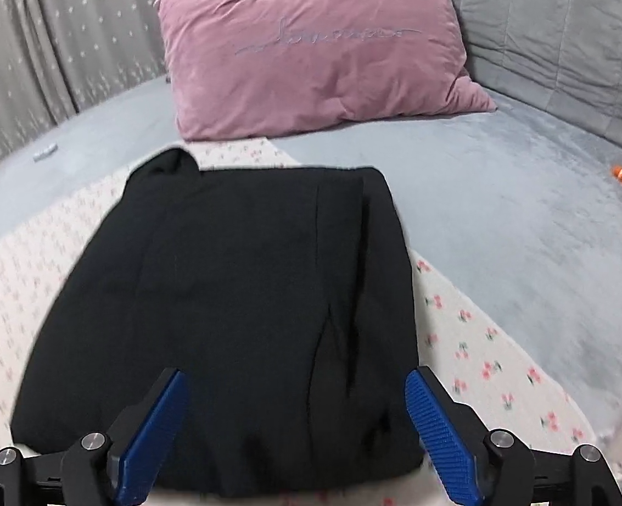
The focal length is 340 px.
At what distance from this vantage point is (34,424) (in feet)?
0.482

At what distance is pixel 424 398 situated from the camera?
9.6 cm

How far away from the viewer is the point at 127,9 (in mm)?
1482

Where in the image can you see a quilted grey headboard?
[571, 16]

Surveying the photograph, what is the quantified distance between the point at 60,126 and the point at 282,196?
131.6cm

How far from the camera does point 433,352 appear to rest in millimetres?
255

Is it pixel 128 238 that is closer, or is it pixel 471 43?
pixel 128 238

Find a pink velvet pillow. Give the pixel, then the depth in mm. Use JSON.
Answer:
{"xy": [312, 59], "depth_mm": 504}

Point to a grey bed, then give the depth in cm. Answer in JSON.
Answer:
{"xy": [543, 246], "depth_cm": 31.9}

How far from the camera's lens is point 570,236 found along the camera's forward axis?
0.325 metres

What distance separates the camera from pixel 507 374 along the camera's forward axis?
22.9 centimetres

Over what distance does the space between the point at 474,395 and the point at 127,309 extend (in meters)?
0.267

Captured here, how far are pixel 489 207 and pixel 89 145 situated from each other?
0.929 meters

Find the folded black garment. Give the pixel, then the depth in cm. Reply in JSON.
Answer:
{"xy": [241, 312], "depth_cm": 19.9}

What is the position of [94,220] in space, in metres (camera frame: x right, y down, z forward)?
(-0.345, -0.058, 0.461)

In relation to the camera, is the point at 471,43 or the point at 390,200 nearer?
the point at 390,200

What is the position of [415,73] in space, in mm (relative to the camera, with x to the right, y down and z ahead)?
(189, -323, 526)

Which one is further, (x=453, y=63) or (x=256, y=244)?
(x=453, y=63)

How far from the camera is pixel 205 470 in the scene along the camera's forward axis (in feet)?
0.453

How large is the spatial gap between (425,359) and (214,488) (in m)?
0.185

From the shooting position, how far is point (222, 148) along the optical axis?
1.828ft
